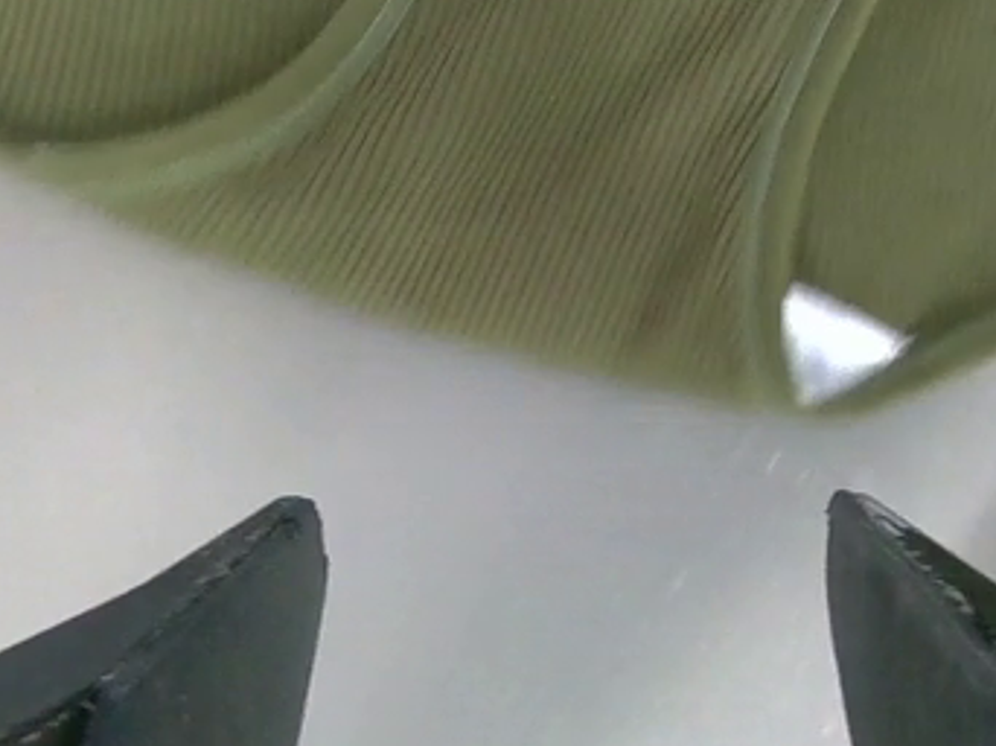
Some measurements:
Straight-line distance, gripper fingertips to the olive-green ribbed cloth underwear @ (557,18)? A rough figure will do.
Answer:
The gap is 8 cm.
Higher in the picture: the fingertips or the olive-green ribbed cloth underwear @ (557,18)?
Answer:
The olive-green ribbed cloth underwear @ (557,18) is higher in the picture.
